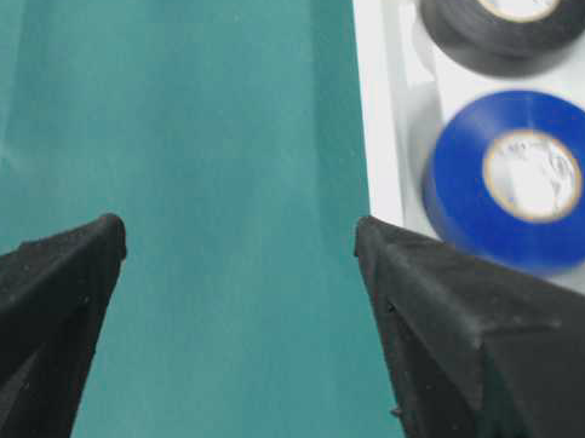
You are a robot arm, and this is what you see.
With the point at (38, 391) set to zero depth, the point at (118, 326) sits at 16.3 cm.
From the viewpoint of this photo, the point at (269, 432) is 27.5 cm away.
In camera coordinates, the point at (218, 236) has a depth of 30.1 cm.
The point at (269, 432) and the point at (118, 326) are 6.6 cm apart.
From the viewpoint of this photo, the point at (498, 68) is 32.5 cm away.
The estimated depth of the point at (114, 338) from the camera is 28.3 cm.
Relative to the camera, the point at (325, 303) sits at a depth of 29.4 cm.
